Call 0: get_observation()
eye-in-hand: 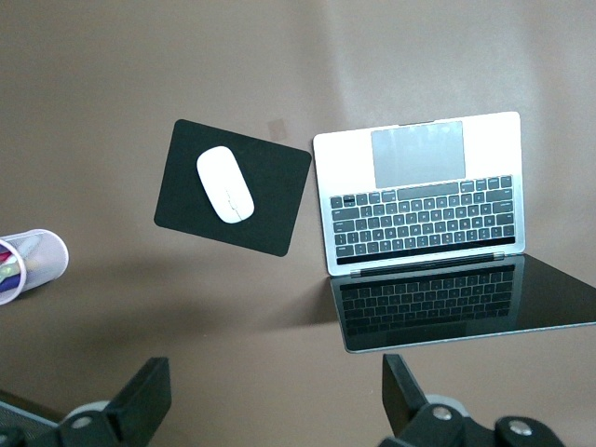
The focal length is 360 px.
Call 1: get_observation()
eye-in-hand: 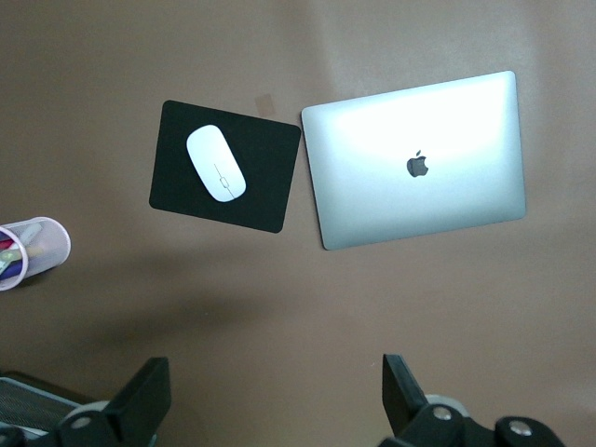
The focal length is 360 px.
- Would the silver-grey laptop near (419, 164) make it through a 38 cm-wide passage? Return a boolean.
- True
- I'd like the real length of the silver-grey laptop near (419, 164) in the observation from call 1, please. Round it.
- At full length, the silver-grey laptop near (419, 164) in the observation from call 1 measures close to 30 cm.
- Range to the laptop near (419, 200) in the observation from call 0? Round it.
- The depth of the laptop near (419, 200) in the observation from call 0 is 53 cm.
